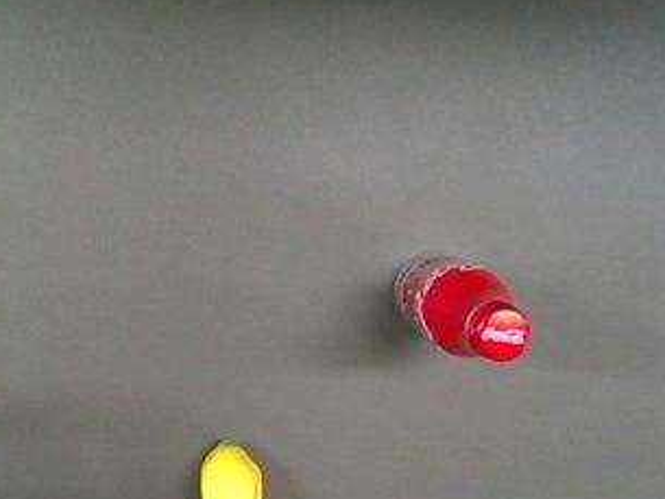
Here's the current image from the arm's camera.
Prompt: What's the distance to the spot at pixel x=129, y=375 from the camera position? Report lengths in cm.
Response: 59.2 centimeters

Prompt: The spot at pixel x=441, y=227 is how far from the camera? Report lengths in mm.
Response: 601 millimeters

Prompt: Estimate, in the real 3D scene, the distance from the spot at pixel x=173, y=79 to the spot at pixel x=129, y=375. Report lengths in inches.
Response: 8.0 inches

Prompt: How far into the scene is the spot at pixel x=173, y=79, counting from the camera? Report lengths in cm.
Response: 58.0 centimeters

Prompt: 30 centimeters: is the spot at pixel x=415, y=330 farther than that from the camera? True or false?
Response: true

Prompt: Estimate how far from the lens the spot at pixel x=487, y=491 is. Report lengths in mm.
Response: 621 millimeters

